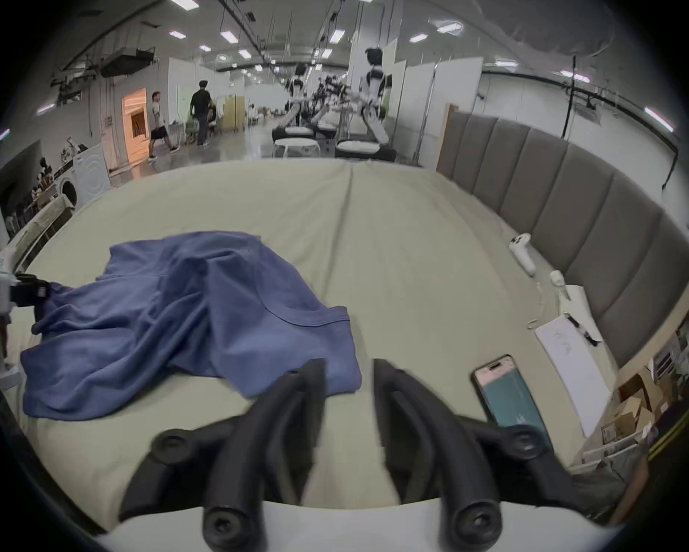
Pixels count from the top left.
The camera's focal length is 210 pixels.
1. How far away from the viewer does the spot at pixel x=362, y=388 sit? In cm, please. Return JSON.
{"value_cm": 18}
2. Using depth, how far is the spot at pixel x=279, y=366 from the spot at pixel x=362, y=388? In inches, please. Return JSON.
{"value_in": 3}
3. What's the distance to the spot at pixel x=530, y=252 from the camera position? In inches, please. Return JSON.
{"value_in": 15}
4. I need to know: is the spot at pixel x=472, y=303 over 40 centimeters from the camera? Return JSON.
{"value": false}
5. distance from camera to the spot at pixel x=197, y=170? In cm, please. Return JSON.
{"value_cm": 66}
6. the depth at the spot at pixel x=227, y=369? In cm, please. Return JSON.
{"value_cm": 16}
